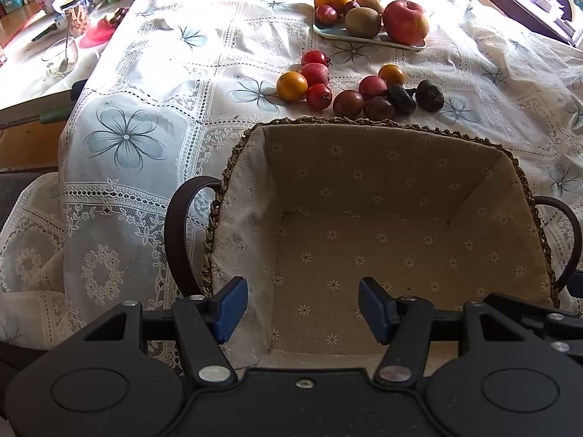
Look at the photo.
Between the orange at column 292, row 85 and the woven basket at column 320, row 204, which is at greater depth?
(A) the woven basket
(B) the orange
(B) the orange
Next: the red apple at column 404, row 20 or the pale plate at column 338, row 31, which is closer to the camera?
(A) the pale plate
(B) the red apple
(B) the red apple
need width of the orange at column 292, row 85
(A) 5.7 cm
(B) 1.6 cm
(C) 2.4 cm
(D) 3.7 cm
(D) 3.7 cm
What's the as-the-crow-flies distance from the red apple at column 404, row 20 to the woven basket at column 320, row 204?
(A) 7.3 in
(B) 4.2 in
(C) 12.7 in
(C) 12.7 in
